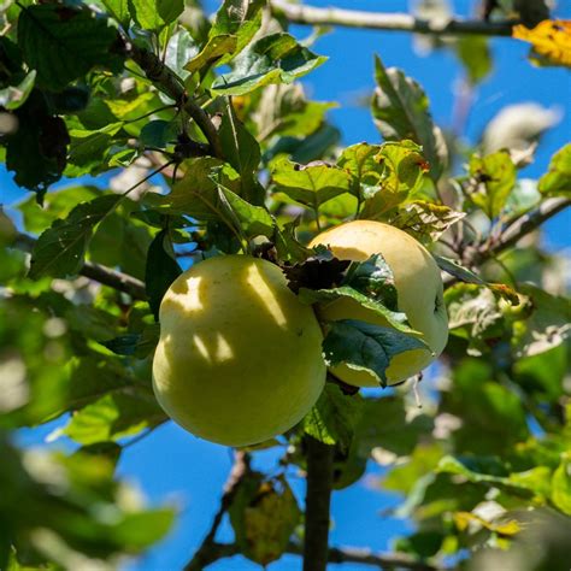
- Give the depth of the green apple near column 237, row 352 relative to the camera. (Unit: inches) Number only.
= 23.0
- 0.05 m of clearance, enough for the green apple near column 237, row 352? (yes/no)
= no
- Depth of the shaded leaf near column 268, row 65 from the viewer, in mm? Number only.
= 663
